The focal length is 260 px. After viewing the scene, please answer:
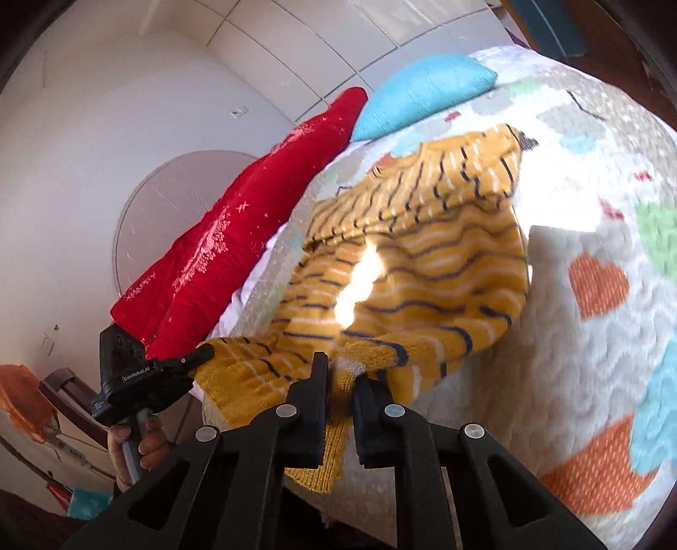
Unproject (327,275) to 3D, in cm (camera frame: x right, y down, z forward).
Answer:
(-1.0, -2.2, 35.6)

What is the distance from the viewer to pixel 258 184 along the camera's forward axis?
28.35 inches

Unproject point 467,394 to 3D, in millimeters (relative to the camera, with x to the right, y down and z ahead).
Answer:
(96, 74, 159)

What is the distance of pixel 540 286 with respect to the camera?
156 millimetres

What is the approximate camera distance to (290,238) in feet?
2.006

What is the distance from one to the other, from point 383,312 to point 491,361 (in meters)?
0.112

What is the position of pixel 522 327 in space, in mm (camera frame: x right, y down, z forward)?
(138, 26, 153)

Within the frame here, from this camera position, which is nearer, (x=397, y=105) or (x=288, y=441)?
(x=288, y=441)

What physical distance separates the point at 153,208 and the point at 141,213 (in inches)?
3.30

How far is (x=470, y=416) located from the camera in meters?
0.148

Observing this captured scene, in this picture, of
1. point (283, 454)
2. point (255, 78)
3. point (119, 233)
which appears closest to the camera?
point (283, 454)

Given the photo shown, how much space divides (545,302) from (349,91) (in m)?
1.358

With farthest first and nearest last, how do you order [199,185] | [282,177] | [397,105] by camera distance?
[199,185], [282,177], [397,105]

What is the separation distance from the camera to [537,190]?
0.644ft

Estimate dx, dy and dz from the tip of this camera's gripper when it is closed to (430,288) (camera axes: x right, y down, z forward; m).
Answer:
(0.086, -0.039, 0.097)

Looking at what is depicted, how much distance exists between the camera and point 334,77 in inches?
63.48

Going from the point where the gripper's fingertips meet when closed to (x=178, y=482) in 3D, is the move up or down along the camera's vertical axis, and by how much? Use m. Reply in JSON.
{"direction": "down", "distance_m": 0.018}

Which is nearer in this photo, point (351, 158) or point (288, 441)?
point (288, 441)

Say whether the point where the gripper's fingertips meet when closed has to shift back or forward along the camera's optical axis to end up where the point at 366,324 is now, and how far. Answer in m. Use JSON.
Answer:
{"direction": "forward", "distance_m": 0.114}

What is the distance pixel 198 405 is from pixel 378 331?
1011 millimetres

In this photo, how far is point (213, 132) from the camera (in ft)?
5.068

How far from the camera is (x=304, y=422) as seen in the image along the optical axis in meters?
0.077

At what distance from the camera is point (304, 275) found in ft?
1.419

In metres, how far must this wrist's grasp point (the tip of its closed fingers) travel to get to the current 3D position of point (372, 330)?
0.112

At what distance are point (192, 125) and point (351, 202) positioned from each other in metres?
1.815

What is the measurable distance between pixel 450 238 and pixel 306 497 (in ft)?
0.951

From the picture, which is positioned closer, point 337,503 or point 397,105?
point 337,503
